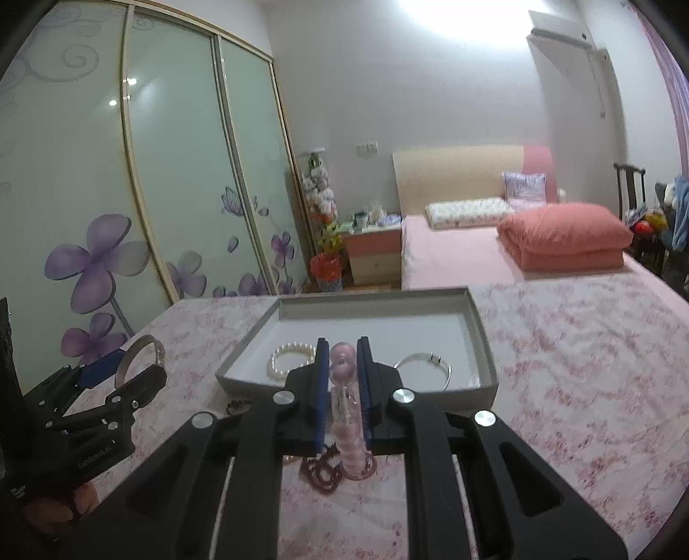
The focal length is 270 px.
Q1. From the camera's point of view, which is nearer: the spot at pixel (312, 115) or the spot at pixel (164, 172)? Tell me briefly.
A1. I'd say the spot at pixel (164, 172).

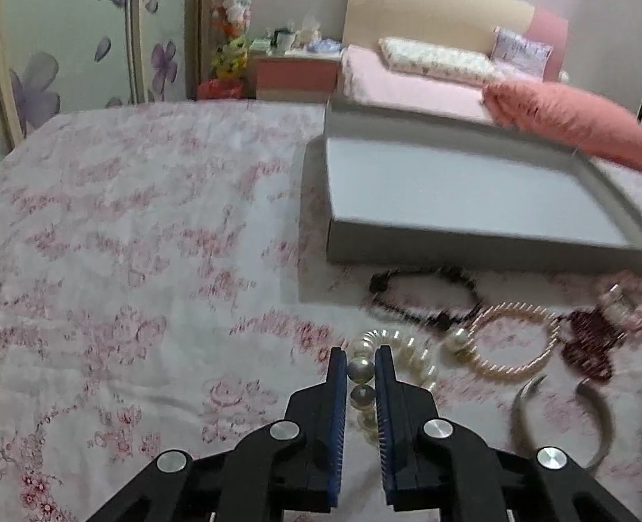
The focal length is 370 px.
Q2. From the camera's point of view, which is nearer: the spot at pixel (117, 185) or the spot at pixel (231, 53)? Tell me briefly.
A2. I'd say the spot at pixel (117, 185).

